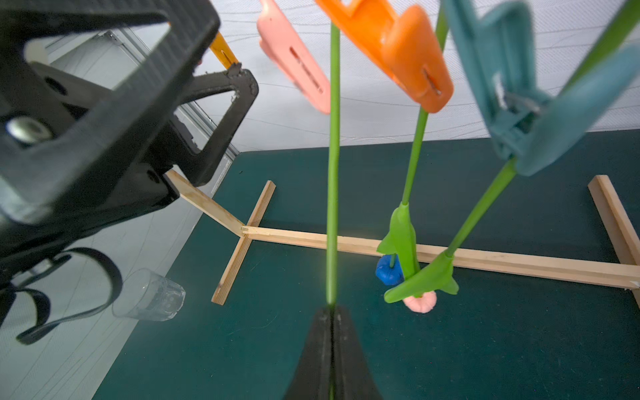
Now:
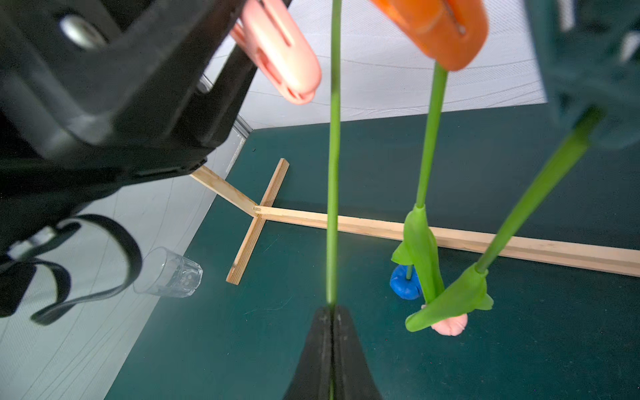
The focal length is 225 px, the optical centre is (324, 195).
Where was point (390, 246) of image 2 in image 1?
[370, 260]
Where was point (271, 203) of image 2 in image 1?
[258, 223]
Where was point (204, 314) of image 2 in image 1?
[187, 336]
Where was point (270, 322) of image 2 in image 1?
[256, 340]
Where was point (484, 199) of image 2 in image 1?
[449, 218]
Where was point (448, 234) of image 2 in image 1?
[419, 249]
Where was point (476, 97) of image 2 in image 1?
[440, 130]
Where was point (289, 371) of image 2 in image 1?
[275, 388]
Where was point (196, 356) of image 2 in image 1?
[178, 381]
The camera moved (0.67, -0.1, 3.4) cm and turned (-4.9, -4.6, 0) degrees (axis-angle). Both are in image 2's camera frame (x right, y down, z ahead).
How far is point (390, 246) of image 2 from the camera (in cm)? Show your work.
In image 1: (370, 260)
Lens distortion: small
Without the rotation = (370, 260) rotated by (4.9, 4.6, 0) degrees = (388, 241)
Disparity in y = 241 − 246 = -5 px, too small to triangulate
Depth by eye ≈ 35.6 cm
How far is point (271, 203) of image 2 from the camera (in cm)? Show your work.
In image 1: (258, 223)
Lens distortion: small
Without the rotation = (258, 223) rotated by (4.9, 4.6, 0) degrees = (278, 203)
Disparity in x = 278 − 271 = 7 px, too small to triangulate
Depth by eye ≈ 51.3 cm
